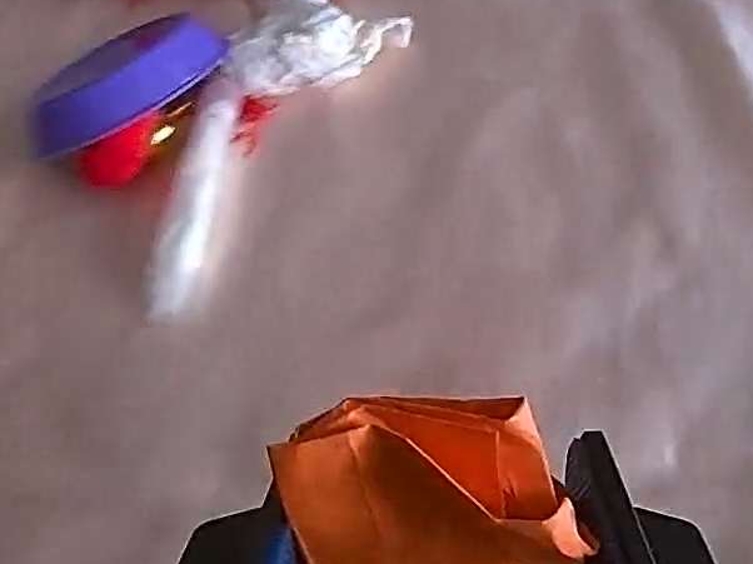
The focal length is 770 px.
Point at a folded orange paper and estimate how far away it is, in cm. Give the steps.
Pixel: (429, 509)
Opposite edges: (304, 557), (543, 449)
Size in pixels = sqrt((543 - 304)**2 + (557 - 449)**2) = 262 px
True size ~ 3.3 cm
Distance = focal length * true size / size in pixels = 770 * 3.3 / 262 = 9.7 cm
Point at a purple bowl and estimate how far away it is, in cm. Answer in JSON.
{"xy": [129, 84], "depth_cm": 20.6}
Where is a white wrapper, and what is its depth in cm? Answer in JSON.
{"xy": [192, 198], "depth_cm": 21.1}
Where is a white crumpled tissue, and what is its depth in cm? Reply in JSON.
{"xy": [314, 43], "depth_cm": 23.6}
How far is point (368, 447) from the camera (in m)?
0.091
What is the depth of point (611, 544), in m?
0.087
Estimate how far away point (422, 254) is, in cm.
20.4
